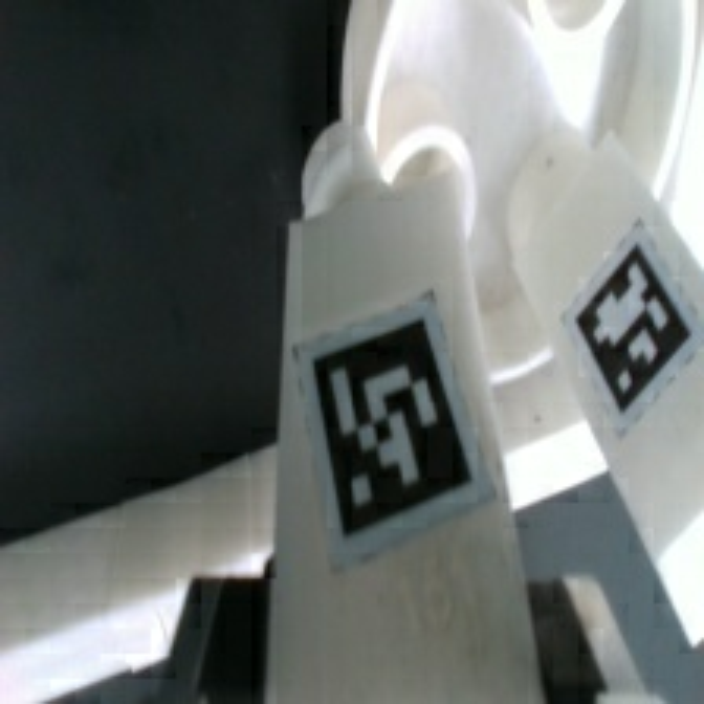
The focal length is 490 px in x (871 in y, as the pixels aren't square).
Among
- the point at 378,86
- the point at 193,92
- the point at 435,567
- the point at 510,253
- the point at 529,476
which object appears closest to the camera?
the point at 435,567

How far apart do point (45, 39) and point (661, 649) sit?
381 millimetres

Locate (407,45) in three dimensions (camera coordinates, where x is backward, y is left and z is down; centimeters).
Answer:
(-15.0, -1.5, -5.1)

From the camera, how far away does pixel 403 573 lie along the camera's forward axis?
0.07 meters

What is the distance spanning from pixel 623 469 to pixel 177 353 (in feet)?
0.47

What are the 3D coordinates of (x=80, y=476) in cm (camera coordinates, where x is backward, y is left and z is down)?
(-18.8, 10.4, 2.8)

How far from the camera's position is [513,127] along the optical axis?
0.17 metres

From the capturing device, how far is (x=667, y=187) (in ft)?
0.53

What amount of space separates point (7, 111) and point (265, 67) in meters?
0.07

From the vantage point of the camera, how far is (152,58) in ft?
0.47

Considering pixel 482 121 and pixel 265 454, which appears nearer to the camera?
pixel 482 121

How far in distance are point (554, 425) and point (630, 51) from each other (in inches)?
3.10

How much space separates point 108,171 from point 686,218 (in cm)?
18.8

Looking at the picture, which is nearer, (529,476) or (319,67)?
(319,67)

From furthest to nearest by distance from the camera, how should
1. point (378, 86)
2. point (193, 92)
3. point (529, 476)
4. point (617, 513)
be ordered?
point (617, 513), point (529, 476), point (193, 92), point (378, 86)

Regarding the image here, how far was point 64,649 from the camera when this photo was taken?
177 millimetres

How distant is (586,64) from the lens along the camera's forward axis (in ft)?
0.54

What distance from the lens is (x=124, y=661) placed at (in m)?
0.18

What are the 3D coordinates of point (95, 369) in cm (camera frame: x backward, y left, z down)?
(-17.4, 9.1, 0.5)

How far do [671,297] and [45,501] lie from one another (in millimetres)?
212

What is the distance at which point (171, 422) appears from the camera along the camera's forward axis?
7.40 inches

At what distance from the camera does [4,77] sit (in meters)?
0.14

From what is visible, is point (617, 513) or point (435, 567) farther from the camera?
point (617, 513)
